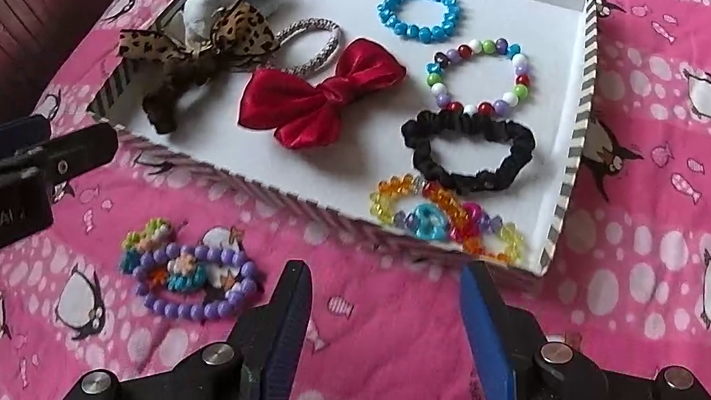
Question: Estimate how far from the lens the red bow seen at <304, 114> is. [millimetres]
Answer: I'd estimate 248 mm.

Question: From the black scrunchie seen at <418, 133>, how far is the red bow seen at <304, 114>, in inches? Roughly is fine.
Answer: About 3 in.

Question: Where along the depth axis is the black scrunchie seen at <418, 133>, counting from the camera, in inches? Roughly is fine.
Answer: Close to 10 in.

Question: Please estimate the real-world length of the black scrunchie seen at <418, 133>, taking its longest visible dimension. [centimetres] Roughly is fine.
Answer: I'd guess 7 cm.

